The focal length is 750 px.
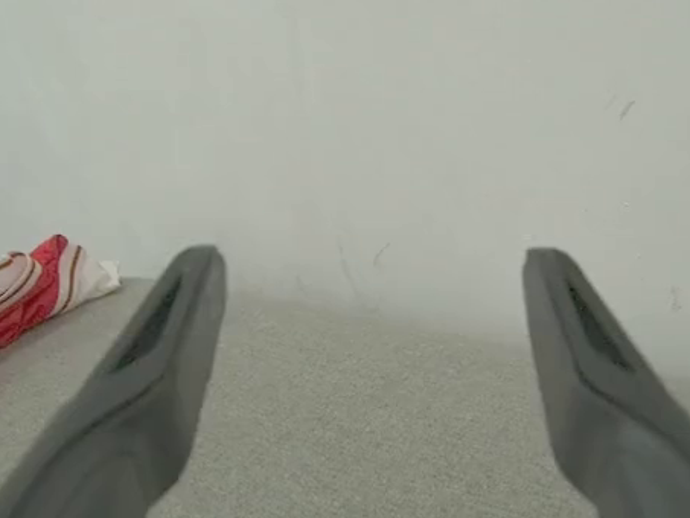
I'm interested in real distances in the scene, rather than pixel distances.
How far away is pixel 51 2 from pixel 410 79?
0.383 metres

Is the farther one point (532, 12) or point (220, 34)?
point (220, 34)

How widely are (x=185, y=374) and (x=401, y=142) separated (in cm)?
46.2

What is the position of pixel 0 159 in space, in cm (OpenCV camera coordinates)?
(-39.4, -11.5, 86.6)

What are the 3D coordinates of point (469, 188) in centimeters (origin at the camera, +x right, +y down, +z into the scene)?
(8.8, -5.0, 52.6)

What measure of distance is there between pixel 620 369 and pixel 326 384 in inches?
14.06

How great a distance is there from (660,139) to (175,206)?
0.457 m

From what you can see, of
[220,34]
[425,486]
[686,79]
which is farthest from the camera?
[220,34]

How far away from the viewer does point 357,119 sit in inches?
21.78

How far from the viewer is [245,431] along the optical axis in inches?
15.79

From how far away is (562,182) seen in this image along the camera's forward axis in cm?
48.3

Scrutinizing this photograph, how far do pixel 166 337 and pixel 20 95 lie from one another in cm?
78.2

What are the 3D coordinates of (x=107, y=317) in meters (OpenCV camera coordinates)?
(-0.177, 0.043, 0.577)

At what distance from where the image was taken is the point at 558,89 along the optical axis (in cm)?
45.3

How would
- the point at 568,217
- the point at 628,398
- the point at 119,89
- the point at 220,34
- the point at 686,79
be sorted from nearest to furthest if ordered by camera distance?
the point at 628,398
the point at 686,79
the point at 568,217
the point at 220,34
the point at 119,89

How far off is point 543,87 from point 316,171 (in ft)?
0.686

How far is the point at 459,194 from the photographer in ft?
1.750

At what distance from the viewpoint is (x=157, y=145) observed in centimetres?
69.7

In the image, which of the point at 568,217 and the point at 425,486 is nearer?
the point at 425,486

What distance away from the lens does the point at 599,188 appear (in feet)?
1.541

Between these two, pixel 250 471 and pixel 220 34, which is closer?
pixel 250 471

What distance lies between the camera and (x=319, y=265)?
2.136 ft

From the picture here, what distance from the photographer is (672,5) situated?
0.392 m
